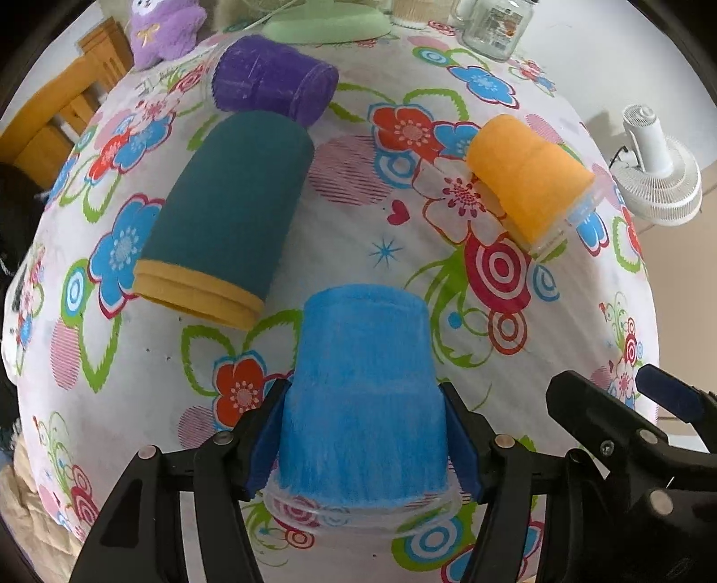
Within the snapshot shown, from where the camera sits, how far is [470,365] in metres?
0.144

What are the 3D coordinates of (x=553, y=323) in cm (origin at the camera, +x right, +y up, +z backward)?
(13.0, -0.7, -15.3)

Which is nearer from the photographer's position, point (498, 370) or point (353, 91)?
point (498, 370)

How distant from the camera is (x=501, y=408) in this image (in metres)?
0.140

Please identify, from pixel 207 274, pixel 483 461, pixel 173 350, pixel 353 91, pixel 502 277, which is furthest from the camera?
pixel 353 91

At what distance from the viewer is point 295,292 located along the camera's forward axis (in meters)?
0.144

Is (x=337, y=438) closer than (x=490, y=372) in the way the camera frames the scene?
Yes

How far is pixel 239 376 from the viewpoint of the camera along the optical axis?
5.27 inches

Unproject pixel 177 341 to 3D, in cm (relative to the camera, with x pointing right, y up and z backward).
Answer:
(-10.7, -1.7, -13.4)

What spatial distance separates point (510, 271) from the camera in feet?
0.515

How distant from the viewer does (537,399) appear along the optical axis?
0.469ft

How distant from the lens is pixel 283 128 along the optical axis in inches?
4.43

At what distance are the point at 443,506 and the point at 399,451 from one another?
94 millimetres

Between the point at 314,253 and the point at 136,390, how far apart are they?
14.3 cm

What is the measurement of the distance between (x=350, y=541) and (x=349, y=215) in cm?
19.3

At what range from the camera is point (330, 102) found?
17.1 centimetres

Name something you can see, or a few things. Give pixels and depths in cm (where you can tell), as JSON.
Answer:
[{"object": "blue cup", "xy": [365, 390], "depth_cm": 8.5}, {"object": "purple cup", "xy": [274, 85], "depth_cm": 12.2}, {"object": "glass jar", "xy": [497, 22]}, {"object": "flowered tablecloth", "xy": [358, 215], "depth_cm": 15.6}]
